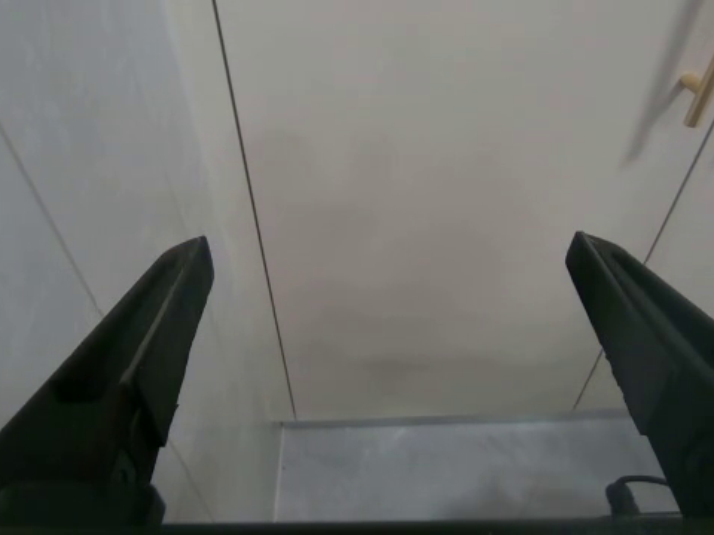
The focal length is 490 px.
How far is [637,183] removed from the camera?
0.439 metres

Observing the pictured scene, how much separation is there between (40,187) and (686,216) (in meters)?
0.523

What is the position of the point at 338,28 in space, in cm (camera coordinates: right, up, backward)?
(-1.4, 17.1, -34.7)

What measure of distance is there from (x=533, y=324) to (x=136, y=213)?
0.455 meters

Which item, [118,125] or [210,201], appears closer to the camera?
[118,125]

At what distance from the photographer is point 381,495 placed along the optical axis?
0.713m

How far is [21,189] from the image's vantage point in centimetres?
19.9

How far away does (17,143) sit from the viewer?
19.8cm

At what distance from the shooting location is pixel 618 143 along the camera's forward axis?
414 millimetres

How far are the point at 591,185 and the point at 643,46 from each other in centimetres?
12.2

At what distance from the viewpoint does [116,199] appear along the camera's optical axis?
0.273 meters

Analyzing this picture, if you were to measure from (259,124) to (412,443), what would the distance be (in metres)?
0.582

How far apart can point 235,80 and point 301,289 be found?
8.89 inches

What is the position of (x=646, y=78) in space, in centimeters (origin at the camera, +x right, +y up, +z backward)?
(22.5, 14.8, -37.6)

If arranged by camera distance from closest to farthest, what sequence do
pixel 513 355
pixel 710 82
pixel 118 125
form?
1. pixel 118 125
2. pixel 710 82
3. pixel 513 355

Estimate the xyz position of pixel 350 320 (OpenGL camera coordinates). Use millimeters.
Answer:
(-9, -62, -557)

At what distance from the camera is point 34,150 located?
208mm

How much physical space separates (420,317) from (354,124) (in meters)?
0.249

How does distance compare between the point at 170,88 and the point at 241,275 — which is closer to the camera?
the point at 170,88

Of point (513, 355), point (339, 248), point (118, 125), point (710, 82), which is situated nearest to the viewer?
point (118, 125)

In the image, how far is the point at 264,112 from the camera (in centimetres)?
38.8

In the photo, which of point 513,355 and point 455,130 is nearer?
point 455,130

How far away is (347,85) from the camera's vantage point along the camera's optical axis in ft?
1.231
